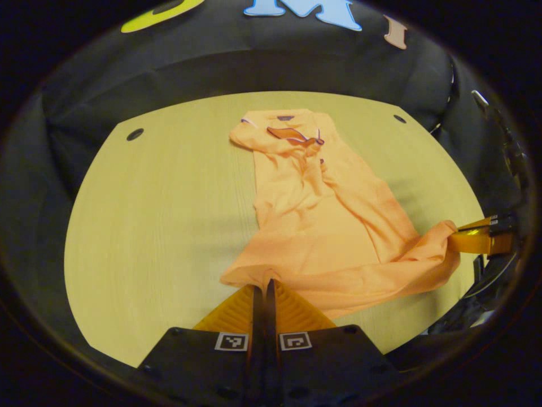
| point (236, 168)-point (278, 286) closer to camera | point (278, 286) |
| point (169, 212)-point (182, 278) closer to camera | point (182, 278) |
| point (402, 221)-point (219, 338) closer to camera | point (219, 338) |
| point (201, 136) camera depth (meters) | 0.37 |
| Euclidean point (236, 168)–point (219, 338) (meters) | 0.29 |
